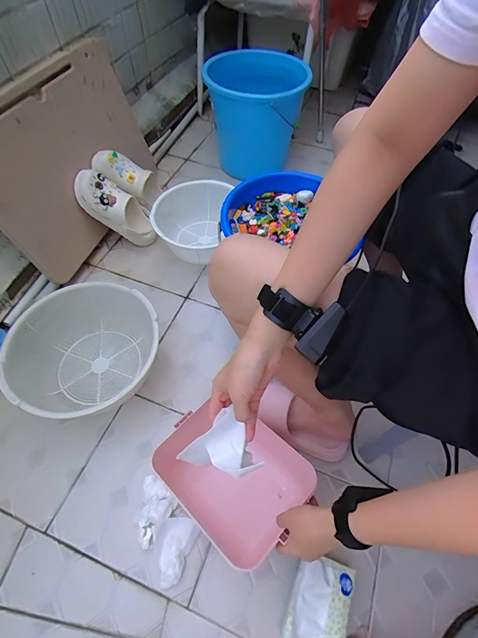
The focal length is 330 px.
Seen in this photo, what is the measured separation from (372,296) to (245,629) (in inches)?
23.83

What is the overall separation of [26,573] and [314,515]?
0.55 m

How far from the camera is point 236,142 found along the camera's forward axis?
1.20 m

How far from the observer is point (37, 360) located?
31.88 inches

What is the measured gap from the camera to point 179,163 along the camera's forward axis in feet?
4.29

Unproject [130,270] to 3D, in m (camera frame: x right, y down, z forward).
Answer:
(-0.318, -0.141, 0.970)

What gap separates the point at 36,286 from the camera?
3.041 ft

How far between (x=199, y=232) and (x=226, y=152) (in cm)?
35.0

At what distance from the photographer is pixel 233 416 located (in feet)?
1.36

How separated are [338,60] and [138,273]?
1.39 meters

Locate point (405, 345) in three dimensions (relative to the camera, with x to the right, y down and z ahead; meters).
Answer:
(0.186, 0.029, 0.370)

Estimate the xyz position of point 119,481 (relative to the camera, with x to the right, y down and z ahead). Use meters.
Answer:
(-0.250, 0.340, 0.690)

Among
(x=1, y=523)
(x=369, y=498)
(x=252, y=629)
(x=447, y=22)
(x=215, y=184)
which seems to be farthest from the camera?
(x=215, y=184)

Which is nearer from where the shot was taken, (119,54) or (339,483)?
(339,483)

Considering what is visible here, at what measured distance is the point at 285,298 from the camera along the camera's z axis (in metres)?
0.36

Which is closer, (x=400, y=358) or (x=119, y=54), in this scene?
(x=400, y=358)

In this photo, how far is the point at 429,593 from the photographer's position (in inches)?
23.06

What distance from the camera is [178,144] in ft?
4.47

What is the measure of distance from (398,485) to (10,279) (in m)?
1.06

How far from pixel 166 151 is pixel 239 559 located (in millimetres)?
1366

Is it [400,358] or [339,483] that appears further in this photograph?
[339,483]

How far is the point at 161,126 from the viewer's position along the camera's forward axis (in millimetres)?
1362

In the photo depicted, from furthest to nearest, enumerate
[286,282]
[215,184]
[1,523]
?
[215,184]
[1,523]
[286,282]
